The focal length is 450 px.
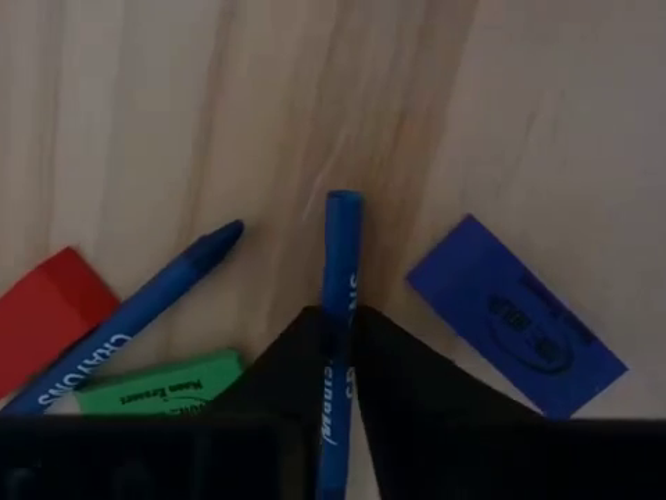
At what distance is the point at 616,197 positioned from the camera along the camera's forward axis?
81 mm

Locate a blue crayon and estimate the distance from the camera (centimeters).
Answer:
[339,300], 8.5 centimeters

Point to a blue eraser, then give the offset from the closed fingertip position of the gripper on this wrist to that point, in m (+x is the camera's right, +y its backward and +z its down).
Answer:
[515,315], offset (0.030, 0.027, -0.008)

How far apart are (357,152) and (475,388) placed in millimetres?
43

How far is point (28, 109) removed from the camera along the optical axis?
77mm

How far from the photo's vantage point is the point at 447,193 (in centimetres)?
8.1

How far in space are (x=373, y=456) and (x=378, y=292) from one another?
0.034 m

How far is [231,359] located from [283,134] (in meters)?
0.044

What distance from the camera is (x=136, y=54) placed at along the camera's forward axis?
74 millimetres

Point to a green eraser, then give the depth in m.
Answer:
(158, 385), 0.088 m

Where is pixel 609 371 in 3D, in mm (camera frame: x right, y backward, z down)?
(51, -86, 23)

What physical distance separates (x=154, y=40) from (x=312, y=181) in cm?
3.6

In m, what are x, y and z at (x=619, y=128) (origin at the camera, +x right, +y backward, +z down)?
(0.048, -0.078, -0.020)

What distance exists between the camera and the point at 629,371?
0.090 m

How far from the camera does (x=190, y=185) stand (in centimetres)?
8.0

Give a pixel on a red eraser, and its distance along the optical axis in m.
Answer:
(22, 331), 0.086 m

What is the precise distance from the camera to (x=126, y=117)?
0.253ft

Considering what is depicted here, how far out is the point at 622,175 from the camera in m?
0.080
